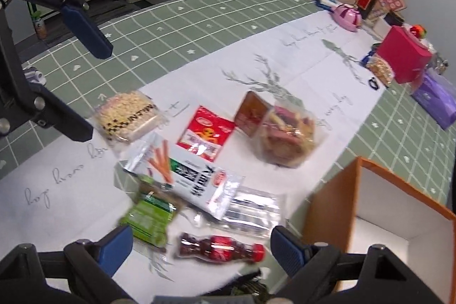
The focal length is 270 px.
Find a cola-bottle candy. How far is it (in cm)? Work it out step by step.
Location: (221, 248)
Edge pixels: (219, 263), (221, 235)
Span in the image = √((221 − 219)² + (263 − 235)²) = 28 px
Physical span ≈ 3.1 cm
Depth = focal length × physical span / span in the image = 270 × 3.1 / 28 = 29.9 cm
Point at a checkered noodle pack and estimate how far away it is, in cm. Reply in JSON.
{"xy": [129, 117], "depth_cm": 35.3}
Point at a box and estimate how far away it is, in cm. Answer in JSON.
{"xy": [331, 211], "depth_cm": 27.3}
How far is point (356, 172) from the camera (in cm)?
24.9
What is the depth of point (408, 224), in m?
0.31
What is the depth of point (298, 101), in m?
0.45
